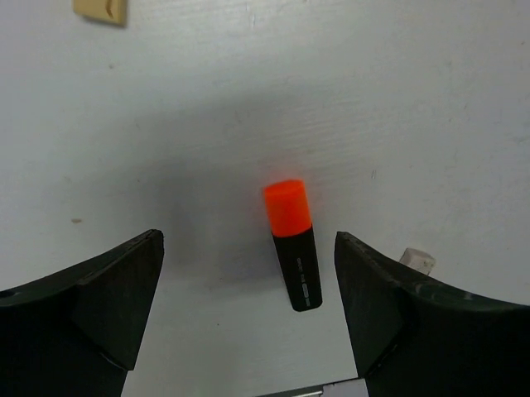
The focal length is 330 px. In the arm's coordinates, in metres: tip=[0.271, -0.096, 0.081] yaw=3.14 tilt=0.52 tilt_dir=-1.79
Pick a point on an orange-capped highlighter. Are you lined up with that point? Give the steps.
Orange-capped highlighter: pixel (294, 257)
Going straight down, the gripper lands at: (238, 188)
Offset right in the picture ≈ 0.036 m
Offset up in the picture ≈ -0.048 m
Picture right, in the arm's axes = (cos(yaw), sin(yaw)) = (cos(3.14), sin(3.14)) = (-1.000, 0.002)
Picture up, in the arm's axes = (-sin(yaw), cos(yaw)) = (-0.002, -1.000)
Move = offset right × picture right + offset up × picture up = 0.036 × (-1.000, 0.002) + (-0.048) × (-0.002, -1.000) = (-0.036, 0.048) m
Target = tip + move = (0.271, -0.096) + (-0.036, 0.048) = (0.235, -0.048) m
Length of the move = √((-0.036)² + 0.048²) = 0.060 m
Lined up (within 0.02 m)? 0.060 ≥ 0.02, so no
